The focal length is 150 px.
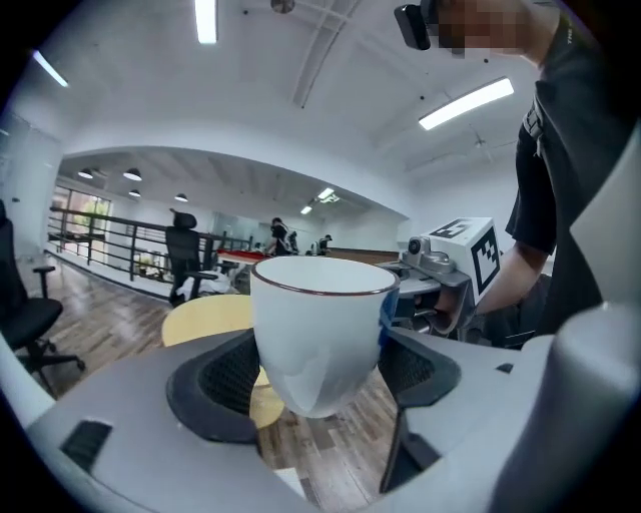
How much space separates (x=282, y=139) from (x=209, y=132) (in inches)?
45.78

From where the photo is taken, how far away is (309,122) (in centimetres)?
216.4

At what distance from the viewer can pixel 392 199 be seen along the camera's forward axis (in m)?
2.833

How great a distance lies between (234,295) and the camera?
742mm

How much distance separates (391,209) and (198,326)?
3.297m

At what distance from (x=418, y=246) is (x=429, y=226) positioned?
327.5 centimetres

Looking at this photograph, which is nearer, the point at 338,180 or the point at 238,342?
the point at 238,342

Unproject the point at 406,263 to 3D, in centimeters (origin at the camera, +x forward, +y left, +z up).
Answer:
(17.6, -10.5, -0.8)

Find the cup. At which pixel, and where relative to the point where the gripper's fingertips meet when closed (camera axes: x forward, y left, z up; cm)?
(322, 330), offset (-6.0, 0.8, 2.7)

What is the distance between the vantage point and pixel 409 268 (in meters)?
0.163

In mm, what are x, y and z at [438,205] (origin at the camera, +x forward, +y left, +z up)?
(2511, -2313, 1018)

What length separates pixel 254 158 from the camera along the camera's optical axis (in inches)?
74.32

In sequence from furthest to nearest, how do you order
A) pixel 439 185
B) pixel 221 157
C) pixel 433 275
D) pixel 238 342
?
1. pixel 439 185
2. pixel 221 157
3. pixel 433 275
4. pixel 238 342

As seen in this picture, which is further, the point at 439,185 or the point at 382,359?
the point at 439,185

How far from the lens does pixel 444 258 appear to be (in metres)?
0.127

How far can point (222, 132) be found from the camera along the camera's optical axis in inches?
65.42

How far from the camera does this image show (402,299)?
0.402 feet
